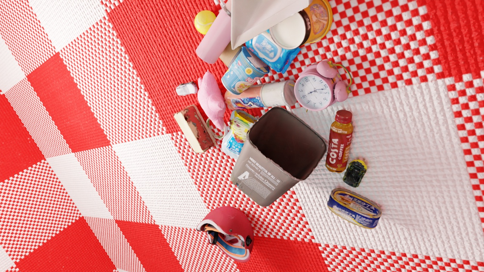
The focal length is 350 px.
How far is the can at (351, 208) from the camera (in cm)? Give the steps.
Endpoints: (329, 197), (379, 220)
Physical span ~ 15.6 cm
Span in the image = sqrt((379 - 329)**2 + (220 - 197)**2) = 55 px
Distance = focal length * physical span / span in the image = 350 * 15.6 / 55 = 99.3 cm
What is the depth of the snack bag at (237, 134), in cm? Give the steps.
Endpoints: (246, 112), (225, 154)
Physical span ~ 15.1 cm
Span in the image = sqrt((246 - 225)**2 + (154 - 112)**2) = 47 px
Distance = focal length * physical span / span in the image = 350 * 15.1 / 47 = 112.4 cm
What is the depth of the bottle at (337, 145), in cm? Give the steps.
Endpoints: (344, 109), (336, 172)
Physical span ~ 16.7 cm
Span in the image = sqrt((344 - 336)**2 + (172 - 109)**2) = 64 px
Distance = focal length * physical span / span in the image = 350 * 16.7 / 64 = 91.3 cm
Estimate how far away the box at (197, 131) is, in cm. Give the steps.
Endpoints: (183, 108), (207, 149)
Physical span ~ 16.7 cm
Span in the image = sqrt((207 - 183)**2 + (149 - 108)**2) = 48 px
Distance = focal length * physical span / span in the image = 350 * 16.7 / 48 = 121.8 cm
